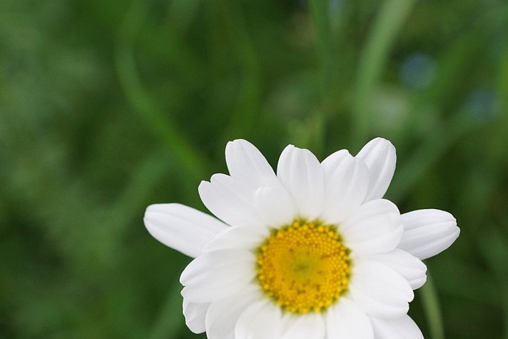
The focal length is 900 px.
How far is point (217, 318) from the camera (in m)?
0.120
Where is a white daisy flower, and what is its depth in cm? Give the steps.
Position in the image: (302, 267)
Edges: (151, 234), (425, 275)
Apparent size = sqrt((425 - 151)**2 + (275 - 234)**2) = 277 px
Real size ~ 3.6 cm
Depth = focal length * real size / apparent size = 900 * 3.6 / 277 = 11.7 cm
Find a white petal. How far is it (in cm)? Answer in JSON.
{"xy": [181, 227], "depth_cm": 11.7}
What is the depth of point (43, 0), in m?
0.184
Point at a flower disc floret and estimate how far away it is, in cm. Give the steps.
Position in the image: (304, 266)
Edges: (257, 276), (348, 257)
Apparent size = sqrt((348 - 257)**2 + (276 - 257)**2) = 93 px
Real size ~ 1.3 cm
Depth = focal length * real size / apparent size = 900 * 1.3 / 93 = 12.6 cm
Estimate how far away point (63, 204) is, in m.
0.183
